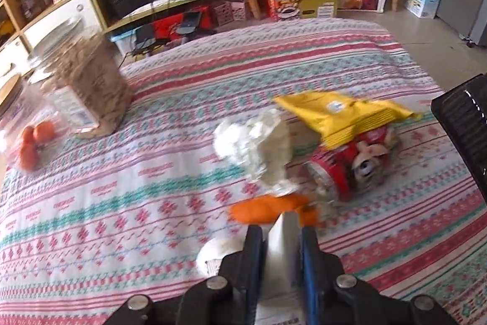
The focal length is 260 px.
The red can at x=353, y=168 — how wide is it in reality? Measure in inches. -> I'd say 1.7 inches.
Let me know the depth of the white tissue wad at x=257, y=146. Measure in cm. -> It's roughly 20.6 centimeters from the lens.
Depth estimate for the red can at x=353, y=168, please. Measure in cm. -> It's 20.5 centimeters away.
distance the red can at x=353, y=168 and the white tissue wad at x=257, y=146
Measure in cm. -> Best guess: 8.0 centimeters.
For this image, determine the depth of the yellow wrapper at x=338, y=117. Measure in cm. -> It's about 21.3 centimeters away.
